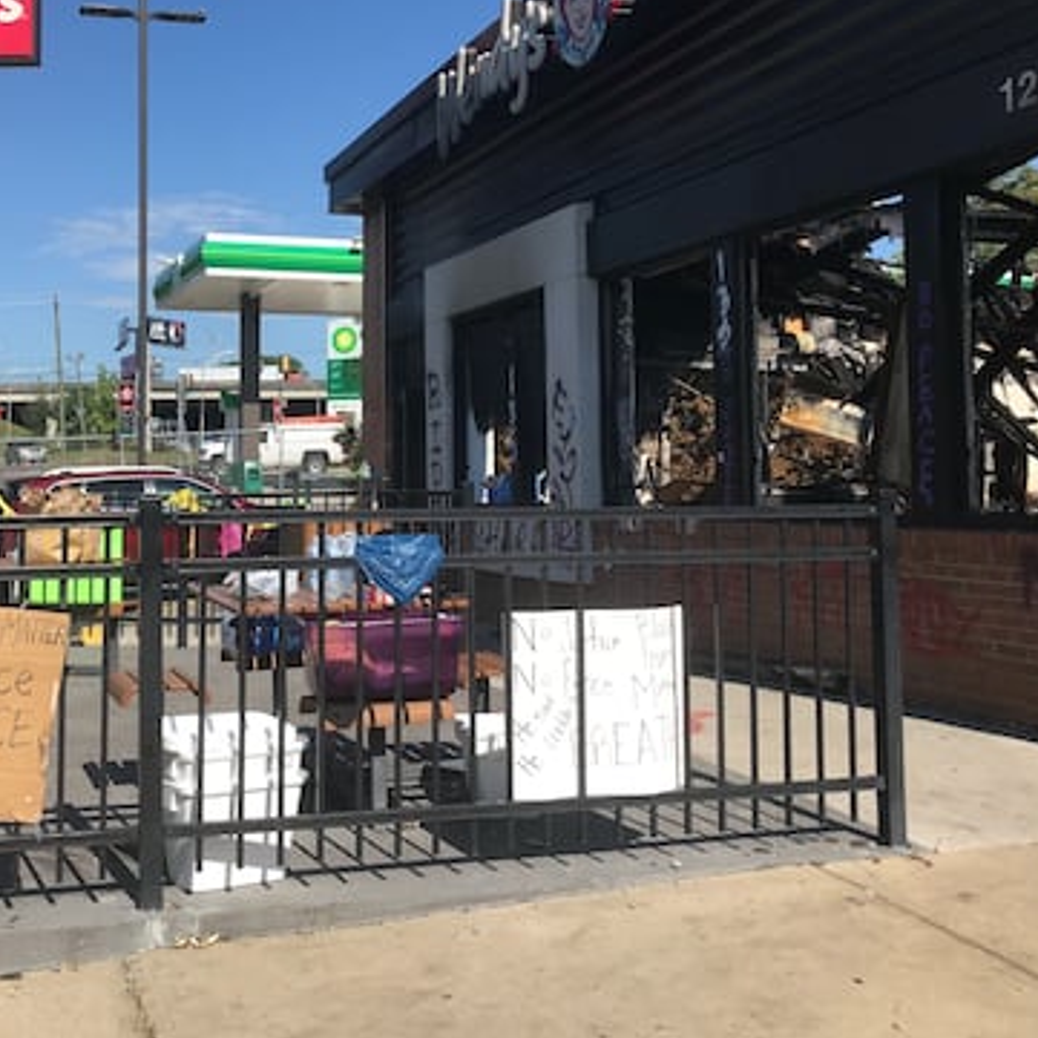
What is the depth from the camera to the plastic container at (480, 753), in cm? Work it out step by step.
Edges: (481, 712), (490, 805)
True span parallel to the image plane ~ 39.5 cm
Apparent span = sqrt((490 - 481)**2 + (805 - 712)**2) = 93 px
Focal length ~ 1310 px
Distance = focal length * true span / apparent span = 1310 * 39.5 / 93 = 556.4 cm
